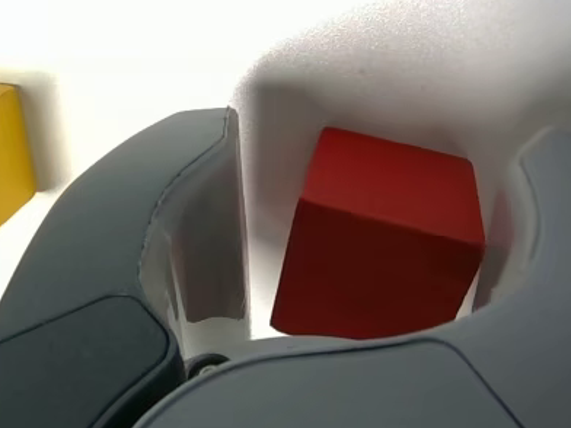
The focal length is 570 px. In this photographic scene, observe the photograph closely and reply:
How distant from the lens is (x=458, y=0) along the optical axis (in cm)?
13.3

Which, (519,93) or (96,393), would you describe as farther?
(519,93)

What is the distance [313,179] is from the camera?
12.9 centimetres

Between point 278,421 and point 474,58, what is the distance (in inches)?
4.37

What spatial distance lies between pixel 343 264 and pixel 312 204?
0.049 ft

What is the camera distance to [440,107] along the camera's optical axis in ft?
0.484

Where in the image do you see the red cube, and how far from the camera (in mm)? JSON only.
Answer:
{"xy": [380, 232], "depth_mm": 120}

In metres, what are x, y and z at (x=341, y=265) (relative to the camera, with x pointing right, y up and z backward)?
(0.012, -0.011, -0.126)

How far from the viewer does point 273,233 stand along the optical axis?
0.179m

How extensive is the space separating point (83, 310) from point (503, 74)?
0.373 feet

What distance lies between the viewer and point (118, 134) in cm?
17.1

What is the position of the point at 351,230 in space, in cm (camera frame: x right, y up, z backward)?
(1.4, -0.3, -12.2)

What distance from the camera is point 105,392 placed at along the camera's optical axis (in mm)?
64

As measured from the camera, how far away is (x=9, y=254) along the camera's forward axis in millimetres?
209

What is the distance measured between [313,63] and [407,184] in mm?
41

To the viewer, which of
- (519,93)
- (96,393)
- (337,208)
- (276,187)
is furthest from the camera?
(276,187)

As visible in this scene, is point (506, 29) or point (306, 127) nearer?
point (506, 29)

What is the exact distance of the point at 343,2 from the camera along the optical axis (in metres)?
0.138
